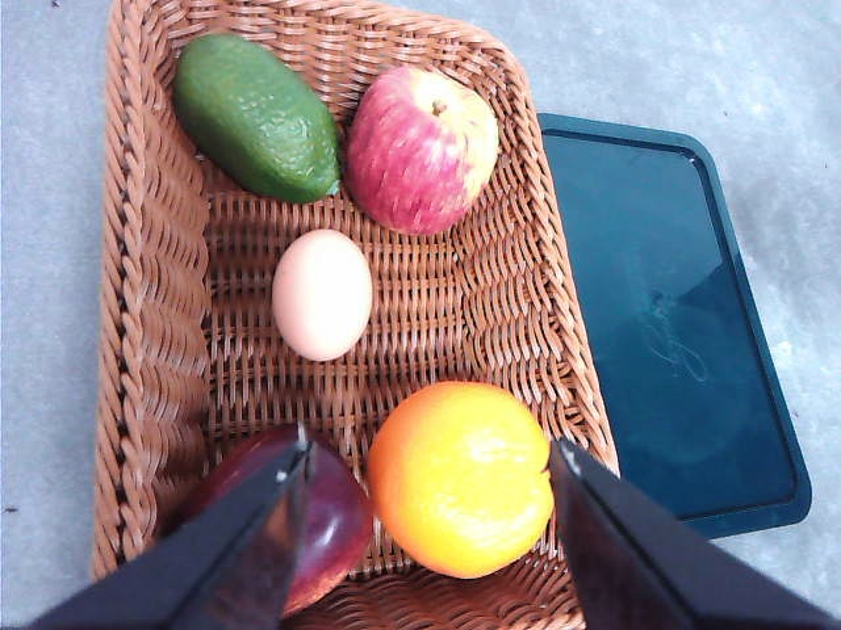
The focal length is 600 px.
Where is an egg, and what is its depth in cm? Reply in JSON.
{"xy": [323, 293], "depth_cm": 25.0}
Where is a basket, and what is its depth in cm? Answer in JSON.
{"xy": [146, 328], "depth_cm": 21.2}
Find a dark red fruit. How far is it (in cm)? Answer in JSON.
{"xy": [329, 519], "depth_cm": 20.3}
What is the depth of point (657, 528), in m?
0.089
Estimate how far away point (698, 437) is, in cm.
35.9
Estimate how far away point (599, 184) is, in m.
0.401
